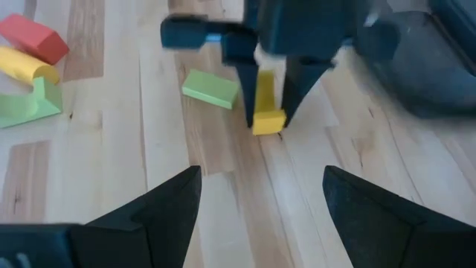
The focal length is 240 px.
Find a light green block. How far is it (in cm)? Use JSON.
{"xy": [211, 88], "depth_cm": 27.3}
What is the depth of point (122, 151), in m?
0.25
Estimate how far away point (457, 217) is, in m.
0.24
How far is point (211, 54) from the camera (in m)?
0.31
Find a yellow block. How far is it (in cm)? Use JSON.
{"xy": [265, 111], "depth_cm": 24.1}
